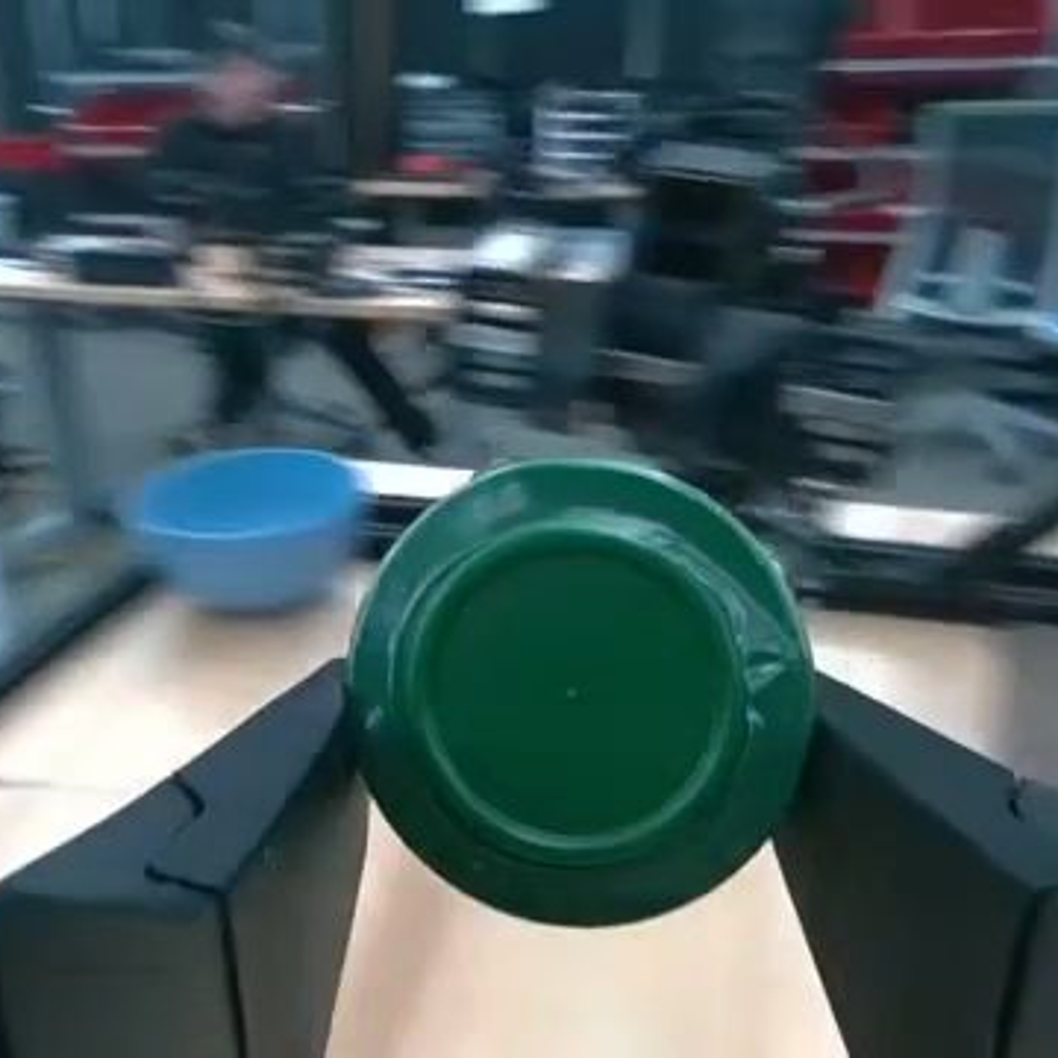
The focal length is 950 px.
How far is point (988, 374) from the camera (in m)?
3.22
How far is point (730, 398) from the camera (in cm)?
36.2
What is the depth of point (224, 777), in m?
0.07
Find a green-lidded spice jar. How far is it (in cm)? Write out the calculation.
Position in the image: (580, 659)
Edges: (580, 462), (580, 924)
Size in pixels = 924 - 462 = 462 px
Actual size: about 4.3 cm
Distance = focal length * actual size / size in pixels = 950 * 4.3 / 462 = 8.8 cm
